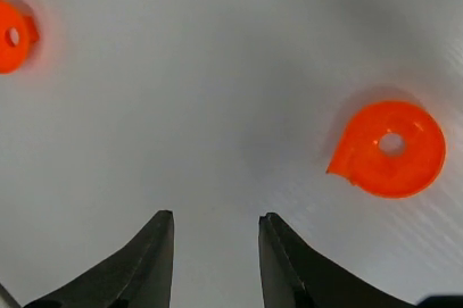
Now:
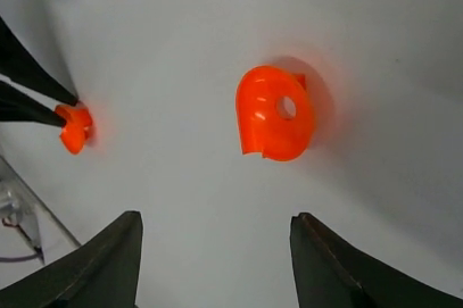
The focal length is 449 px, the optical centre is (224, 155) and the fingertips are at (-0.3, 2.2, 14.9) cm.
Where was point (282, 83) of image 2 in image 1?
[407, 124]
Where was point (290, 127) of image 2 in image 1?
[390, 164]
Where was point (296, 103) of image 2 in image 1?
[407, 145]
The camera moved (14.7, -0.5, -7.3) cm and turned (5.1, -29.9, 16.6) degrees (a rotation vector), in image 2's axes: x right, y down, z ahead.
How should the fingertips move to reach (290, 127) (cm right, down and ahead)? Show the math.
Same point in image 1: (390, 164)
Lens distortion: small
Without the rotation = (390, 164) rotated by (-5.1, 29.9, -16.6) degrees = (758, 103)
Disparity in x = 758 - 290 = 468 px
Pixels from centre = 758 - 224 = 534 px
Depth = (focal length * move right - pixels from centre * move ahead) / disparity = (449 * 14.7 - 534 * (-7.3)) / 468 = (6600.3 - (-3898.2)) / 468 = 10498.5 / 468 = 22.4 cm
Right of the camera = (x - centre x) * depth / focal length = (290 - 224) * 22.4 / 449 = 3.3 cm
Down from the camera = (y - centre y) * depth / focal length = (127 - 155) * 22.4 / 449 = -1.4 cm
From the fingertips = (right, down, depth) - fingertips = (3.3, -1.4, 22.4) - (-0.3, 2.2, 14.9) = (3.6, -3.6, 7.5) cm
Between the fingers? no
